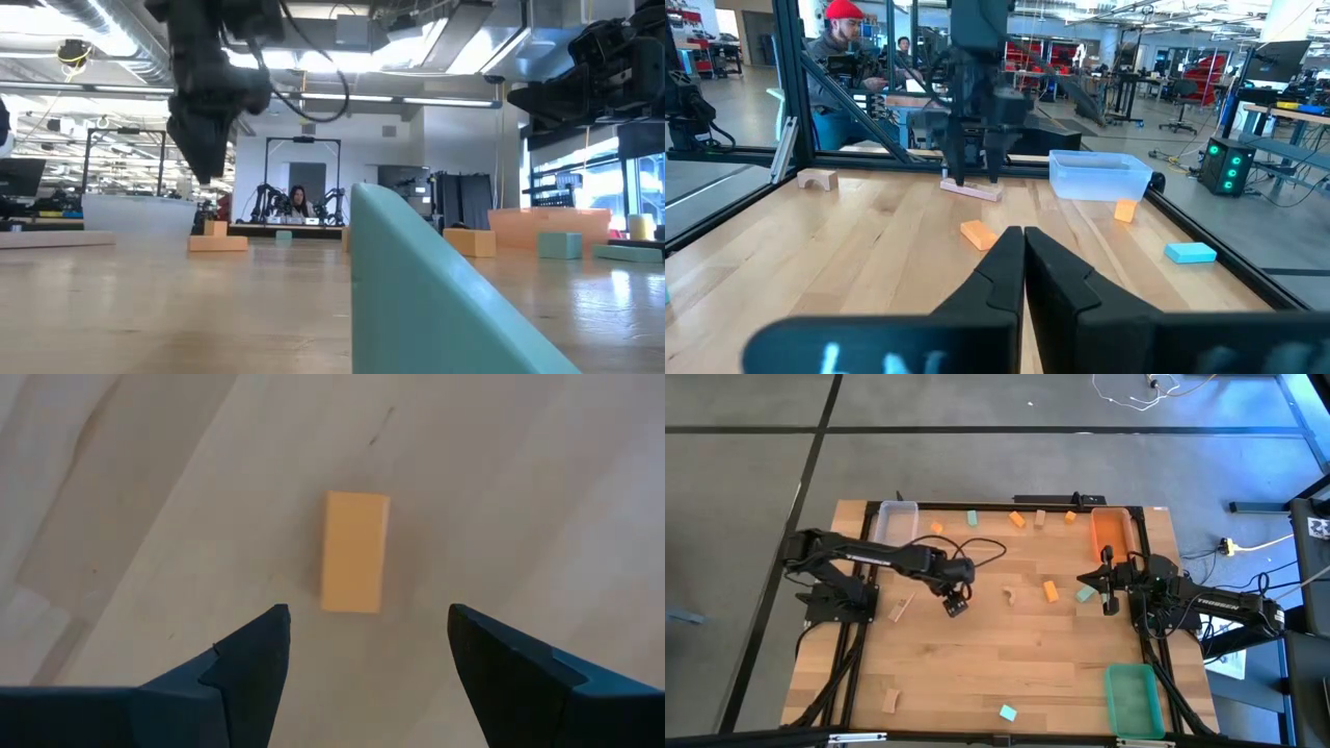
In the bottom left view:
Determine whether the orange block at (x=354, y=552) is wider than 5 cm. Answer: No.
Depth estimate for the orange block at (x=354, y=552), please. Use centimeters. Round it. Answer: 17
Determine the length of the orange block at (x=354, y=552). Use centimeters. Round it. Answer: 6
